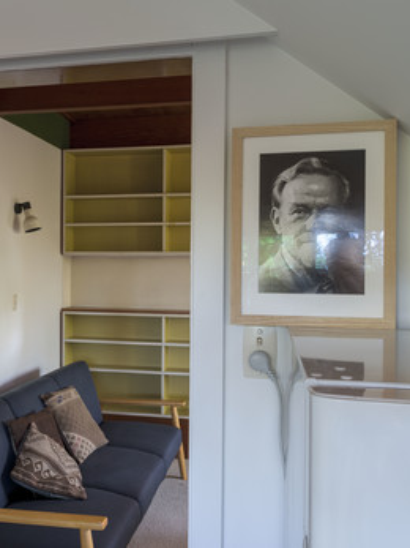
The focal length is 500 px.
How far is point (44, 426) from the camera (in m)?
2.71
